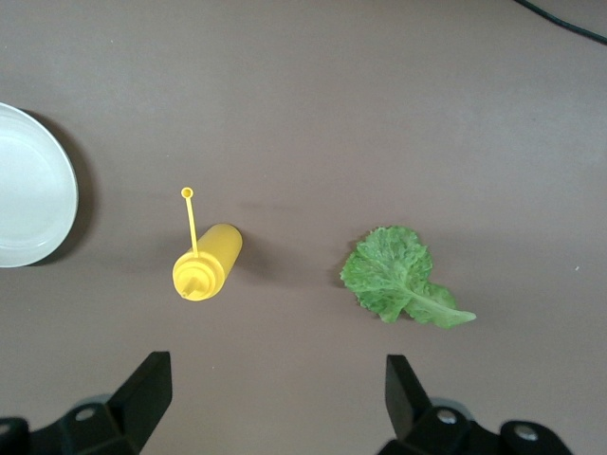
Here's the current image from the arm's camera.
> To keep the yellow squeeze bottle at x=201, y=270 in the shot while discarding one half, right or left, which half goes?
Right
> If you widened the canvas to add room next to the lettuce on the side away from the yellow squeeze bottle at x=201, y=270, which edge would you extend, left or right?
Right
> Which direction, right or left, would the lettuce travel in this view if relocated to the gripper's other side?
Left
